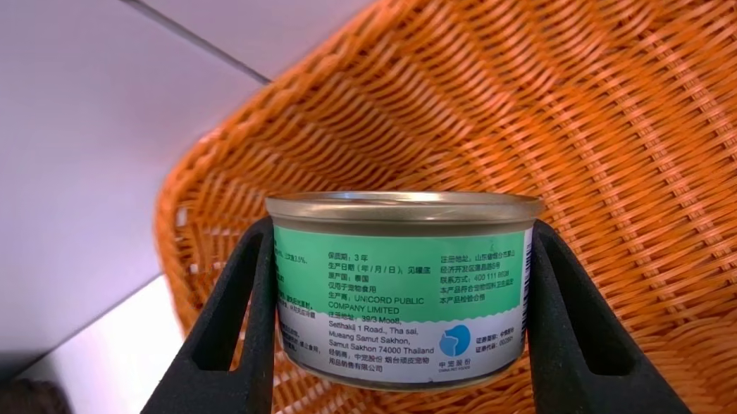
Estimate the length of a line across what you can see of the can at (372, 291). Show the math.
Actual size: about 5.8 cm
Opposite edges: (277, 291), (528, 291)
Apparent size = 528 - 277 = 251 px
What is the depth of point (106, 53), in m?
0.148
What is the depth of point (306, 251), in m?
0.099
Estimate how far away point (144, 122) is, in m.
0.184
